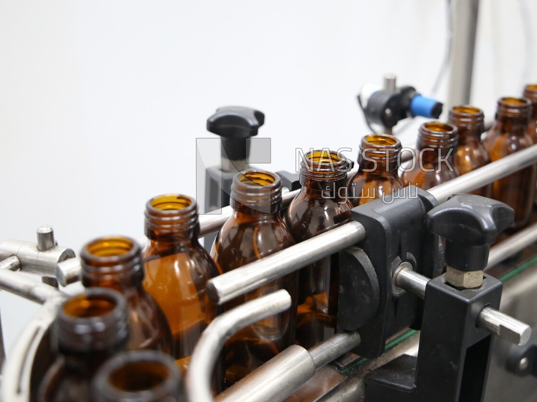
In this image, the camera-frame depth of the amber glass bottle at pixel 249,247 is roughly 42.3 cm.
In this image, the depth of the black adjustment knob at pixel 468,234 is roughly 40.0 cm.
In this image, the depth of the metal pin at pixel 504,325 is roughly 40.3 cm.
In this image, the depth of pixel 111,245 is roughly 36.8 cm.
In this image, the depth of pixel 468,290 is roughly 41.4 cm.
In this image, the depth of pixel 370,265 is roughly 42.5 cm.
